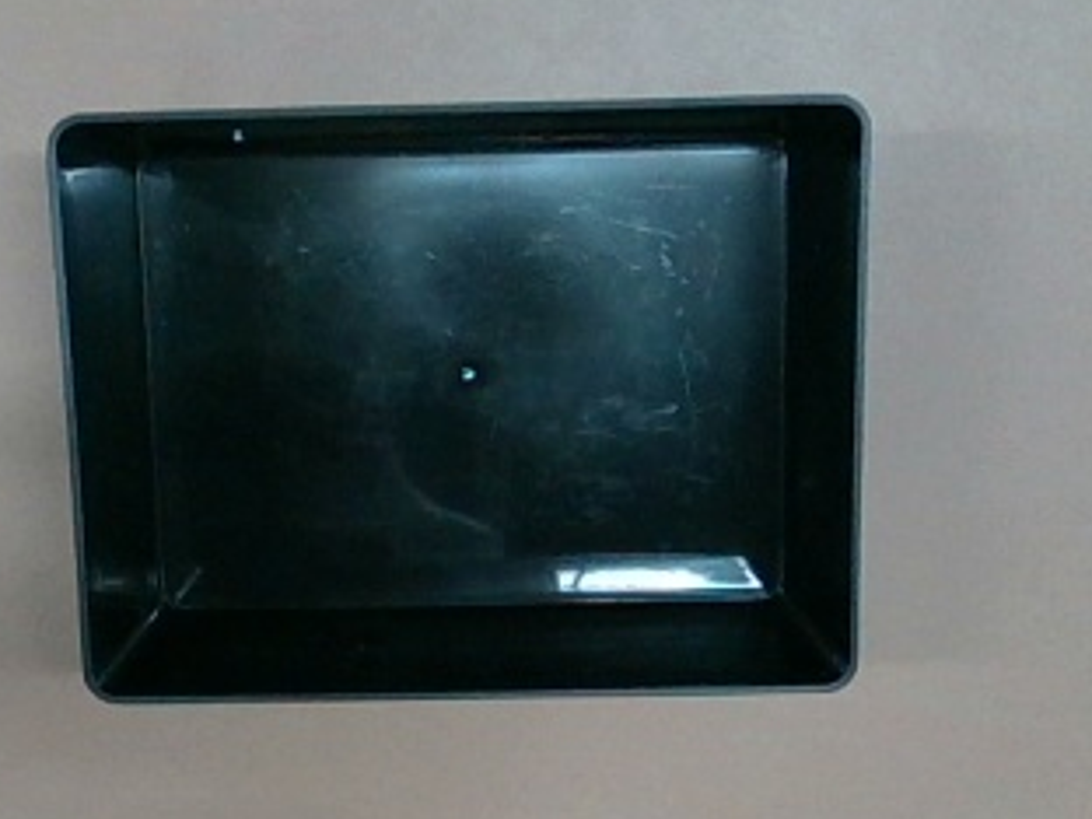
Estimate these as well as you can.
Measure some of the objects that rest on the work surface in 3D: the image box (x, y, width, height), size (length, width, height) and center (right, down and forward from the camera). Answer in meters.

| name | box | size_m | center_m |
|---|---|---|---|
| black plastic tray | [49, 98, 815, 602] | [0.335, 0.251, 0.075] | [-0.036, -0.007, 0.607] |

